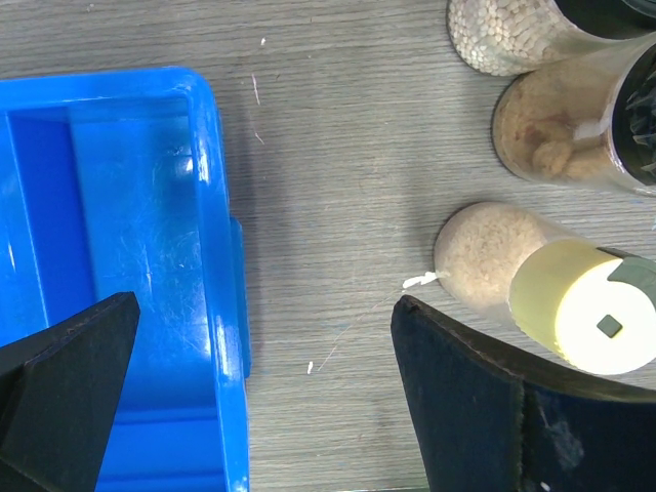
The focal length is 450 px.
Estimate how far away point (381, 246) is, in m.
0.266
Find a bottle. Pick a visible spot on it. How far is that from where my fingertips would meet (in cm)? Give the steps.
Where the fingertips would meet: at (260, 305), depth ≈ 14.9 cm
Bottle: at (589, 297), depth ≈ 16.0 cm
Ahead = object depth − fingertip depth = 16.0 − 14.9 = 1.1 cm
Right of the fingertips ≈ 12.0 cm
Down from the fingertips ≈ -0.1 cm
Distance = √(ahead² + right² + down²) = √(1.1² + 12.0² + (-0.1)²) = 12.1 cm
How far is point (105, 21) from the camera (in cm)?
23.6
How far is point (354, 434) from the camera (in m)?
0.294
